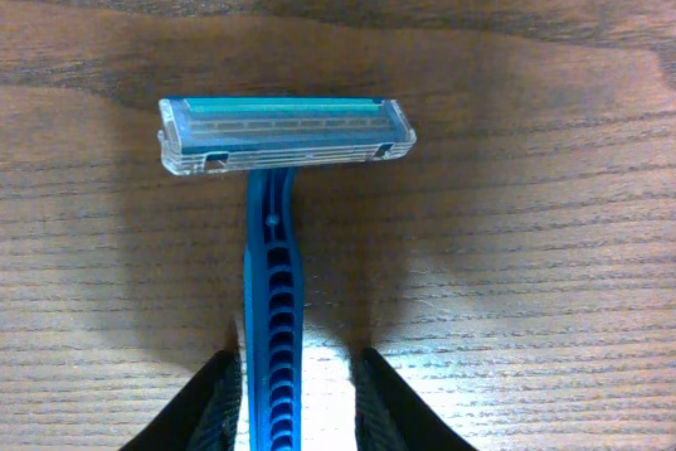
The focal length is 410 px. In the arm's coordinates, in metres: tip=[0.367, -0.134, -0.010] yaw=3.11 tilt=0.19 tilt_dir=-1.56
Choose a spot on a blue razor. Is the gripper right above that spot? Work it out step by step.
Blue razor: pixel (263, 135)
Where the gripper would land: (283, 369)
Error right in the picture ≈ -0.003 m
Error up in the picture ≈ 0.054 m
Picture right, in the arm's axes = (cos(yaw), sin(yaw)) = (cos(3.11), sin(3.11)) = (-1.000, 0.032)
Picture up, in the arm's axes = (-sin(yaw), cos(yaw)) = (-0.032, -1.000)
Move = error right · picture right + error up · picture up = -0.003 · (-1.000, 0.032) + 0.054 · (-0.032, -1.000) = (0.001, -0.054) m
Goal = tip + move = (0.367, -0.134) + (0.001, -0.054) = (0.368, -0.188) m
Length of the move = √(0.001² + (-0.054)²) = 0.054 m
Lined up (within 0.02 m)? 0.054 ≥ 0.02, so no
